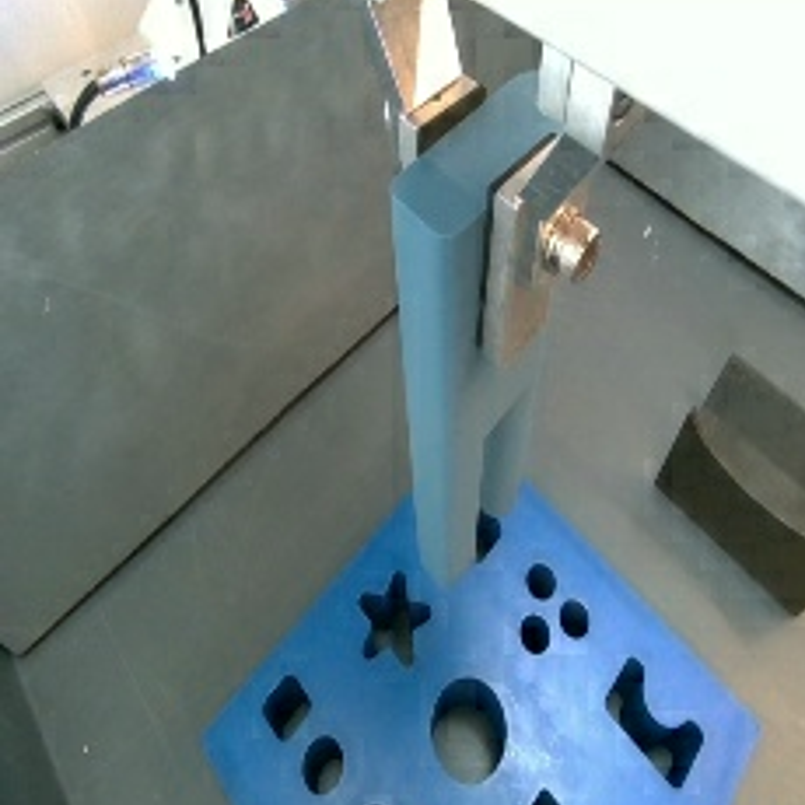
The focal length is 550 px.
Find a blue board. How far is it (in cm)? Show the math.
Position in the image: (603, 726)
Opposite edges: (257, 668), (708, 668)
Apparent size = 708 - 257 = 451 px
True size ≈ 26.9 cm
Distance from the camera = focal length · true size / apparent size = 550 · 26.9 / 451 = 32.8 cm
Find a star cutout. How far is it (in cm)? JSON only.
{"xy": [393, 617], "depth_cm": 38.2}
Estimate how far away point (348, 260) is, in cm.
48.2
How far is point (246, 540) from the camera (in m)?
0.414
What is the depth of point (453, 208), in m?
0.116
